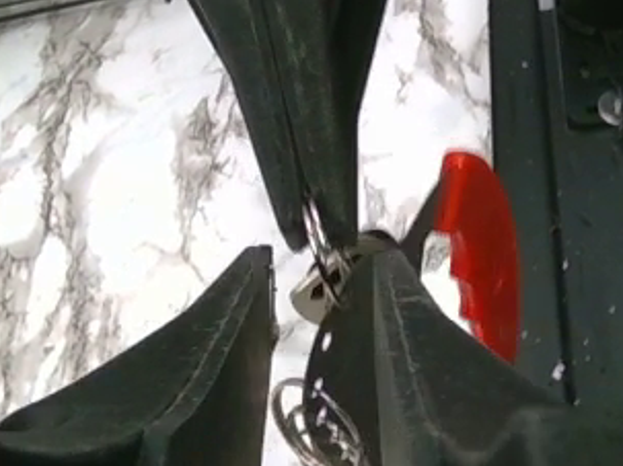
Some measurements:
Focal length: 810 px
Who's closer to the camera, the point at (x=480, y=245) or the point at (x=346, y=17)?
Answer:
point at (x=346, y=17)
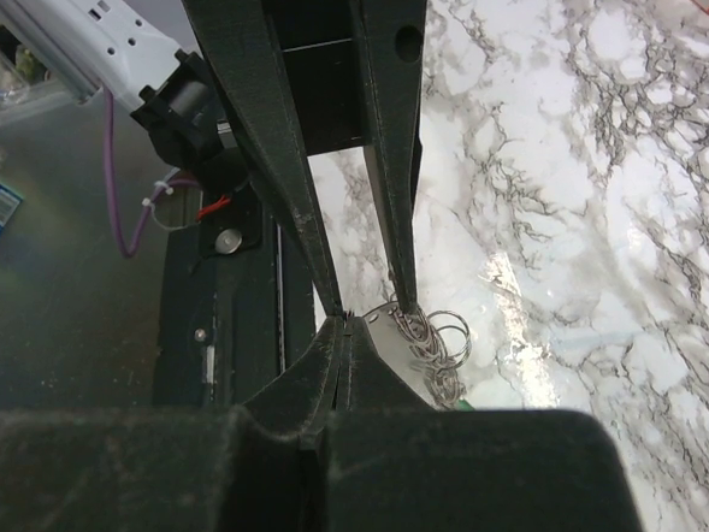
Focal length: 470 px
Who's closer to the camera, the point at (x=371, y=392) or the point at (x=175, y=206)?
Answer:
point at (x=371, y=392)
